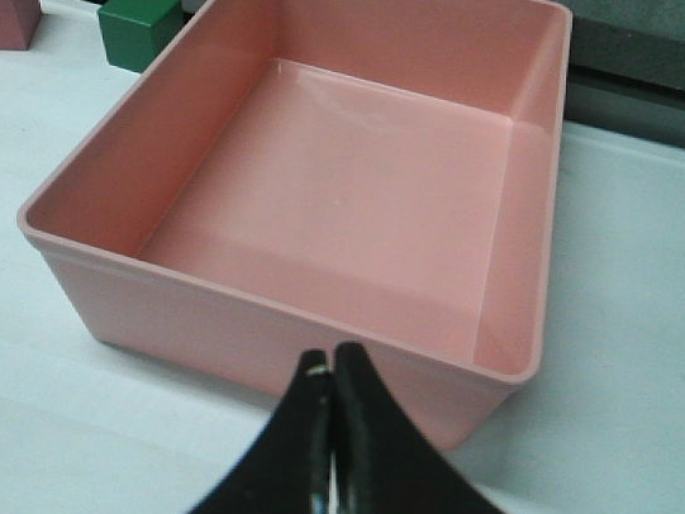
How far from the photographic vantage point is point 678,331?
0.408 meters

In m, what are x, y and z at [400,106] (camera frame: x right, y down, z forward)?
(0.049, -0.125, 0.516)

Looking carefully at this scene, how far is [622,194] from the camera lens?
19.00 inches

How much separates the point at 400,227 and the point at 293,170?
91 millimetres

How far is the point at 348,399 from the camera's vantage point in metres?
0.093

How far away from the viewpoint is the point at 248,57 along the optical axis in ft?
1.589

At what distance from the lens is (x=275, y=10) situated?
1.646 feet

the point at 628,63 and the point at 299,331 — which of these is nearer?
the point at 299,331

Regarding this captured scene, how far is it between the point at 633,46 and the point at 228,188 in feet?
1.042

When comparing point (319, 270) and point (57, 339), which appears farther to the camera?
point (319, 270)

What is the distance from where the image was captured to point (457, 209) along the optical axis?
0.449 m

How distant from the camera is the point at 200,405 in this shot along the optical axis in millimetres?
340

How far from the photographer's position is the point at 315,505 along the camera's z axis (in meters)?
0.069

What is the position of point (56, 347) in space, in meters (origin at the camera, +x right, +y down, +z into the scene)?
(-0.160, 0.050, 0.351)

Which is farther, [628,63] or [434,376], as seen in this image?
[628,63]

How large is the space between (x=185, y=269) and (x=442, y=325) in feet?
0.535

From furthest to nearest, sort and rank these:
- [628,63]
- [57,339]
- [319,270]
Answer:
1. [628,63]
2. [319,270]
3. [57,339]

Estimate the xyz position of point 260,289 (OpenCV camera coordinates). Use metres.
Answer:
(-0.051, 0.020, 0.387)

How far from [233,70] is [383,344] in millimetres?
287

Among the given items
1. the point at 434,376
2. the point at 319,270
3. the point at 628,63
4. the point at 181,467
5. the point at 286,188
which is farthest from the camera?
the point at 628,63

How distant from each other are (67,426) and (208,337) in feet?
0.296

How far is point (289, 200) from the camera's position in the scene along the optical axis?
1.429 feet

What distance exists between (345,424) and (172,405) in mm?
271
